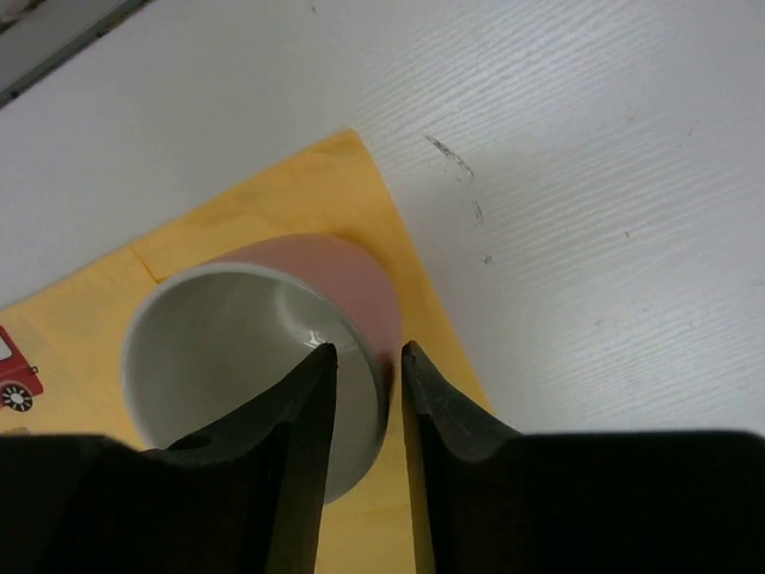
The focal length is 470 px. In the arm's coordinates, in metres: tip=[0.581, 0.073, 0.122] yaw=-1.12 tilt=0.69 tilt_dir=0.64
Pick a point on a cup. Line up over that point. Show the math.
Cup: pixel (257, 371)
Spot straight below the gripper: (394, 307)
Error right in the image: about -0.054 m
Error up in the image: about -0.023 m
Image right, in the arm's axes = (cos(yaw), sin(yaw)) = (cos(-1.12), sin(-1.12)) = (0.436, -0.900)
Image up, in the arm's axes = (-sin(yaw), cos(yaw)) = (0.900, 0.436)
Move = error right * image right + error up * image up = -0.054 * (0.436, -0.900) + (-0.023) * (0.900, 0.436) = (-0.044, 0.039) m
New position = tip + move = (0.581, 0.073) + (-0.044, 0.039) = (0.537, 0.112) m
Distance to move = sqrt((-0.044)^2 + 0.039^2) = 0.059 m
Lined up to begin with (within 0.02 m)? 0.059 >= 0.02, so no
